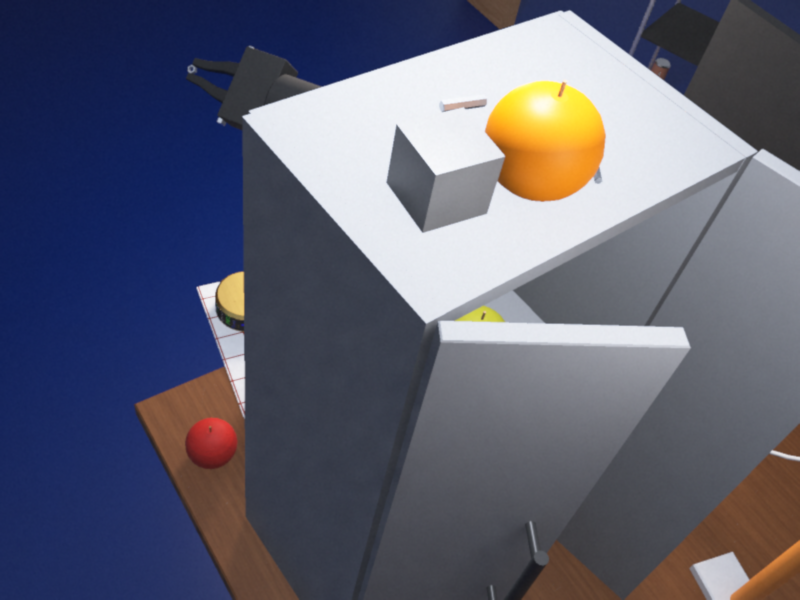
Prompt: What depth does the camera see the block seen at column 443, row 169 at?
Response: I'd estimate 436 millimeters.

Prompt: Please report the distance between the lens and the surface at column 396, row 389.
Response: Roughly 485 millimeters from the viewpoint.

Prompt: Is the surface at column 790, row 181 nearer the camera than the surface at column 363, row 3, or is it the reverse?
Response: The surface at column 790, row 181, I think.

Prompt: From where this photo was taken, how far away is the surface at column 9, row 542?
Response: Its depth is about 1542 millimeters.

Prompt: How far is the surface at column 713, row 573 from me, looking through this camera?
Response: 972 millimeters or so.

